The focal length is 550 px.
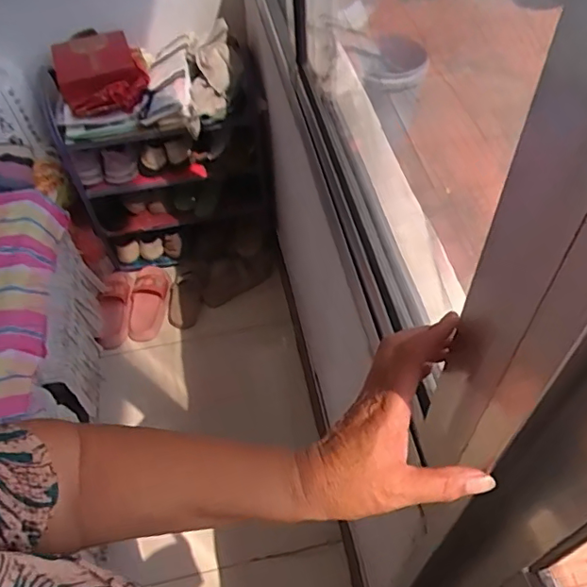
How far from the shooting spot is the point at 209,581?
1165 millimetres

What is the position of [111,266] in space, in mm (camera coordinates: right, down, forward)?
(-526, -78, 1606)

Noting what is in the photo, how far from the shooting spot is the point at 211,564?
118.7cm

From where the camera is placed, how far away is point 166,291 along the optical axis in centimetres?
154.4

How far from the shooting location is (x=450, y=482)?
35.8 cm

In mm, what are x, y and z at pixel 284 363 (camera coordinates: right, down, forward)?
(-25, 197, 1549)

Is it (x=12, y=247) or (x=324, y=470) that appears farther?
(x=12, y=247)

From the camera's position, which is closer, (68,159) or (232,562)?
(232,562)

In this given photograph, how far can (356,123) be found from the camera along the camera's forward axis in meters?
1.26

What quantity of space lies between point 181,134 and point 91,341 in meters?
0.56

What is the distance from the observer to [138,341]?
1480 millimetres

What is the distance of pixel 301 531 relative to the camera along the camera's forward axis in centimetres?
118.3

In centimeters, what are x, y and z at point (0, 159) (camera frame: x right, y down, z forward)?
(-74.7, -34.3, 141.3)

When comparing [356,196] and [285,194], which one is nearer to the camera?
[356,196]

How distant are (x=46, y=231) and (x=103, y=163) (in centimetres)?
23.8

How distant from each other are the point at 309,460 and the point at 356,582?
30.79 inches

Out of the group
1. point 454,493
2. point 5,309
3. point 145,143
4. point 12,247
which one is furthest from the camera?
point 145,143

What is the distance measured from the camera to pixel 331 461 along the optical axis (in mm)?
370

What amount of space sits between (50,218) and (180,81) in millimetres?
479

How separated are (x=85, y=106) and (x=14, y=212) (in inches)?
12.31

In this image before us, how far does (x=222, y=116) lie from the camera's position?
4.404 ft

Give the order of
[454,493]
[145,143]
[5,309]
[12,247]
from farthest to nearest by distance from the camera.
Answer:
[145,143]
[12,247]
[5,309]
[454,493]

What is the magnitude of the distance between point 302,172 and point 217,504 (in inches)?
45.72
